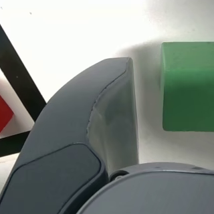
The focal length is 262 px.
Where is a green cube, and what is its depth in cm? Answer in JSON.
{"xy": [201, 86], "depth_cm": 13.1}
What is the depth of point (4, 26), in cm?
16.9
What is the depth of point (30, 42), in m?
0.17
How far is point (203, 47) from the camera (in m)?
0.15
